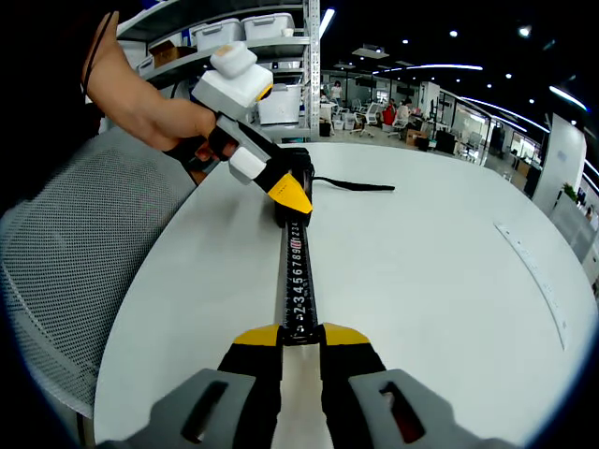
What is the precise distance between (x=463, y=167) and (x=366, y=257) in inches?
25.93

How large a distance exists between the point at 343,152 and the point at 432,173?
0.249m

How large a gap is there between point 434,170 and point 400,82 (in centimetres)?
624.3

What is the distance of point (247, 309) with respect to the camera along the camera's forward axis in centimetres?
15.5

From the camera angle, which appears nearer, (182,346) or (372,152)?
(182,346)

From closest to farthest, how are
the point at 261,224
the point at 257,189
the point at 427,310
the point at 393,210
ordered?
the point at 427,310 → the point at 261,224 → the point at 393,210 → the point at 257,189

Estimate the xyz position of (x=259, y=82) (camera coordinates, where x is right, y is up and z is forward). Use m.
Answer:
(-0.044, 0.150, 0.155)

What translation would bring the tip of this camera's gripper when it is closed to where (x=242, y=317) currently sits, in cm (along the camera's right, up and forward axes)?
(-5.4, -1.0, 2.3)

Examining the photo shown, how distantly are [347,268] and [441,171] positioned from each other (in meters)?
0.474

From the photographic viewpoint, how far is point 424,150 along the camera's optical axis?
135.61 inches

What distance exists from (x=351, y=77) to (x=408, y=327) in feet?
21.113

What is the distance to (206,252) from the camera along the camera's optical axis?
0.685ft

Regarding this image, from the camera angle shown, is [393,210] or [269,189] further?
[393,210]

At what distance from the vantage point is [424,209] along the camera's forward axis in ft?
0.918

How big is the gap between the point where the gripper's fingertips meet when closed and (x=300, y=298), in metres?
0.018

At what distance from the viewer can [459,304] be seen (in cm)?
14.3

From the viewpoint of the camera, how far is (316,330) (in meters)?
0.114

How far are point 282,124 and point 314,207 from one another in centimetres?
105.0

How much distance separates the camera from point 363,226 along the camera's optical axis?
242mm

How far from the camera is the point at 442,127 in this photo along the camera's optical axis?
3.440m

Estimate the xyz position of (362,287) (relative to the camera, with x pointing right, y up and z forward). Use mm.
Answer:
(55, -52, 172)

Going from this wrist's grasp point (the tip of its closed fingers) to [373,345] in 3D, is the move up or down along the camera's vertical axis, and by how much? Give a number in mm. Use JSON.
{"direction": "down", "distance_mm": 26}

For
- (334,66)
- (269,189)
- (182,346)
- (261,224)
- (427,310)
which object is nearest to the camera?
(182,346)

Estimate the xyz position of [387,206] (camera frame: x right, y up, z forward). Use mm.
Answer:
(130, 39, 283)

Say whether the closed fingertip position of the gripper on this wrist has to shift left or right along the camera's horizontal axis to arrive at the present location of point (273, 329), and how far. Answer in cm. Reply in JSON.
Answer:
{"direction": "left", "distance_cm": 1.9}

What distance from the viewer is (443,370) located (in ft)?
0.320
